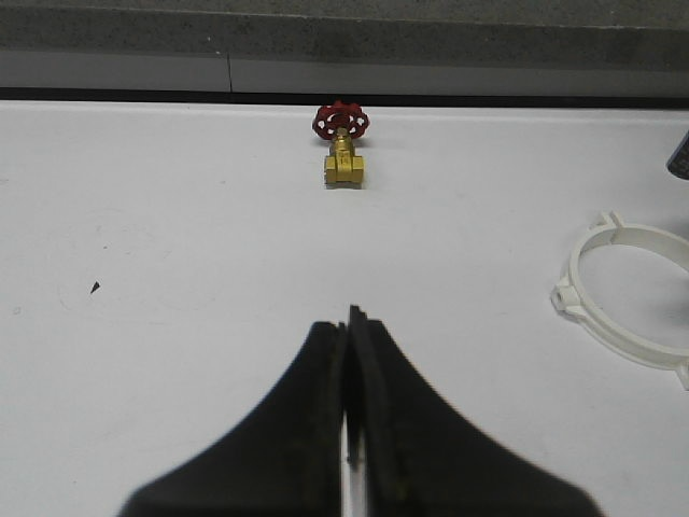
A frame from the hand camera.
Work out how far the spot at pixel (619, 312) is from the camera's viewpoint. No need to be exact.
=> about 399 mm
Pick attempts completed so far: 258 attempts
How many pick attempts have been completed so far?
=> 258 attempts
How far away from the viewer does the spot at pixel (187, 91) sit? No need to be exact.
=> about 543 mm
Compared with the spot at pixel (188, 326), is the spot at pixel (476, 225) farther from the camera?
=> yes
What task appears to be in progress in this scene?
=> A gripper appears to be positioned over a white surface, possibly to pick up one of the objects there.
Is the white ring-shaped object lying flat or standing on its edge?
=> Lying flat
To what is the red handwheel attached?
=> The red handwheel is attached to the end of a brass-coloured valve body.
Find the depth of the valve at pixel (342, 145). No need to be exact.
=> about 472 mm
